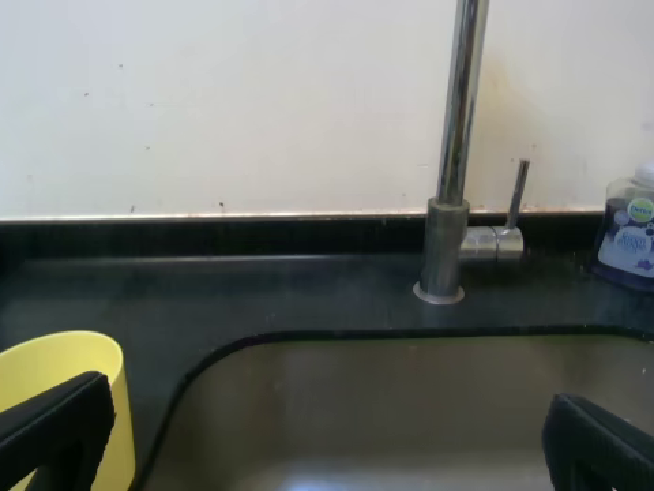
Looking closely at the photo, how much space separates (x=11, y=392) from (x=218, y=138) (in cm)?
31.7

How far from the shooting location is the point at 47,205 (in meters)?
0.509

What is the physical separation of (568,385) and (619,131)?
11.27 inches

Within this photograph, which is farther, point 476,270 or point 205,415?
point 476,270

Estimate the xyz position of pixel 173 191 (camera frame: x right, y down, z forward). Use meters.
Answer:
(-0.173, -0.061, 0.505)

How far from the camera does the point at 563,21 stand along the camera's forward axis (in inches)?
17.50

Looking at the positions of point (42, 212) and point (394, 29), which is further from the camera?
point (42, 212)

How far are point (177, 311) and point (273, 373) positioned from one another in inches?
4.46

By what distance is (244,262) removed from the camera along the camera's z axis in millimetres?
512

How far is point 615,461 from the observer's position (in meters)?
0.075

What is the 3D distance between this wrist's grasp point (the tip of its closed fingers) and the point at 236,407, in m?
0.307

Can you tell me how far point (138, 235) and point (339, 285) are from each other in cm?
23.9

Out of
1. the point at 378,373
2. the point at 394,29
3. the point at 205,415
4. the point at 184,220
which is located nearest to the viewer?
the point at 205,415

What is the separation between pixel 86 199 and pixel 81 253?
6.2 cm

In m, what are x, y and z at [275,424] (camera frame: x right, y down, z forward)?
(-0.045, 0.159, 0.394)

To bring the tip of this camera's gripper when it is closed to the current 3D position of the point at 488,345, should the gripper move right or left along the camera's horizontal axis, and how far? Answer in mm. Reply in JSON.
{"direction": "right", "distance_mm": 142}

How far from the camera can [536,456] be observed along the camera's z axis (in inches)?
16.63

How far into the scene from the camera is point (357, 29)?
439 millimetres

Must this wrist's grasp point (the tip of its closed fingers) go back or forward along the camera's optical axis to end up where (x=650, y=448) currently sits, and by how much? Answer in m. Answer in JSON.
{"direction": "back", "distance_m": 0.026}

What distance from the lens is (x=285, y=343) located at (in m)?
0.386

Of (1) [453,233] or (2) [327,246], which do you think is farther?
(2) [327,246]

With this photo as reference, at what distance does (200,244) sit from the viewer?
513 millimetres

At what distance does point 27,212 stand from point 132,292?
177mm

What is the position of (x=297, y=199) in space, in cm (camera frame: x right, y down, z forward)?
(-3.3, -5.2, 51.1)

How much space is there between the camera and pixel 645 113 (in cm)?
48.3

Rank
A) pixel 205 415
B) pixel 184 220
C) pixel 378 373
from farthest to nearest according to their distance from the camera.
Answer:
pixel 184 220
pixel 378 373
pixel 205 415

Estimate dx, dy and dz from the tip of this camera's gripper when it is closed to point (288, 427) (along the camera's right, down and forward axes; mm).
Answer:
(-36, 129, 304)
